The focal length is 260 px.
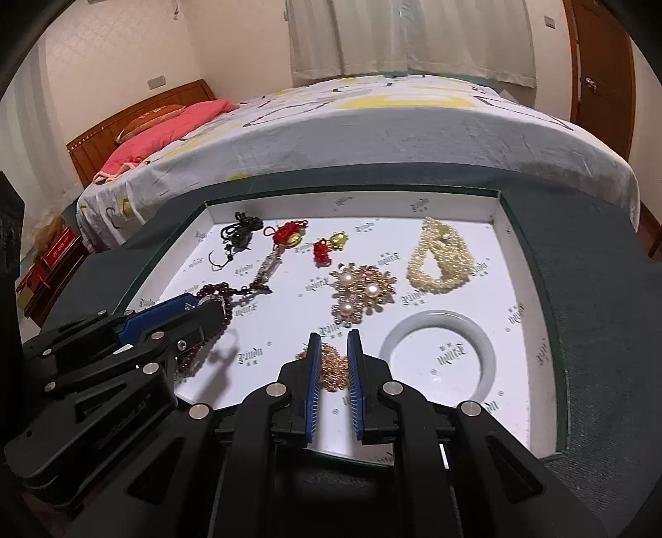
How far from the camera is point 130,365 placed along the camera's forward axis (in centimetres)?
7.2

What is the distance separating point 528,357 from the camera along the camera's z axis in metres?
0.116

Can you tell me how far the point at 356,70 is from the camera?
122.6 centimetres

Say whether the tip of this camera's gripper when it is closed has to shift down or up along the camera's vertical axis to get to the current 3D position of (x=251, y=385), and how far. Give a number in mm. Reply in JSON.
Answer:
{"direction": "down", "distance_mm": 31}

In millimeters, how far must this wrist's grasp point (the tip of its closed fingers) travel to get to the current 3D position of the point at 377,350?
31

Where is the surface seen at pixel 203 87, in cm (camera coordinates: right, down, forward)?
(-109.9, -159.9, 147.1)

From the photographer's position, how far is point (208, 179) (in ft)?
1.582

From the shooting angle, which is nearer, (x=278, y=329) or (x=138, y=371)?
(x=138, y=371)

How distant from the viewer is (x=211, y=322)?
0.435ft

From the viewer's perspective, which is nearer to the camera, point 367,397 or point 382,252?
point 367,397

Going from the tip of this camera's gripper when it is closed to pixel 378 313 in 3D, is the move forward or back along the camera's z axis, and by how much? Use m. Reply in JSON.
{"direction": "forward", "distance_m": 0.035}

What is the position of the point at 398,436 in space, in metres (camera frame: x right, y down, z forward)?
(0.018, 0.045, 0.061)

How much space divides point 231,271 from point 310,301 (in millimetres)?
92

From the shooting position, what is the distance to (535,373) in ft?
0.340

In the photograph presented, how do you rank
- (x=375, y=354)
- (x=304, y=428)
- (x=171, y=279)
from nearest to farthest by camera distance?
(x=304, y=428), (x=375, y=354), (x=171, y=279)

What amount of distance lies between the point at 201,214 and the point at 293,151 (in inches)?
8.38

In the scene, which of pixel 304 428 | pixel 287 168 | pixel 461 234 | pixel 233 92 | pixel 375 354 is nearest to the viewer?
pixel 304 428

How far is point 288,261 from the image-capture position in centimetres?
21.8

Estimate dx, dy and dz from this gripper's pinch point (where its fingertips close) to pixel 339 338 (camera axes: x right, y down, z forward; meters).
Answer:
(0.002, 0.002, 0.028)

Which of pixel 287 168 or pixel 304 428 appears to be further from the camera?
pixel 287 168

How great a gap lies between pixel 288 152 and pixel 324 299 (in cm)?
33.3

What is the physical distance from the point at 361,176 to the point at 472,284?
22.8 cm

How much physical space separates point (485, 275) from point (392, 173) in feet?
0.701

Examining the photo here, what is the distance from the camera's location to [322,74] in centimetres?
131.4

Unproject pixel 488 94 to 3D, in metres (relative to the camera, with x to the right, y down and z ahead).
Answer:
(0.536, -0.633, 0.583)

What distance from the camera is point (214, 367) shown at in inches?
6.13

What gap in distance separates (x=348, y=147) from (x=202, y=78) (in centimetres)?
217.5
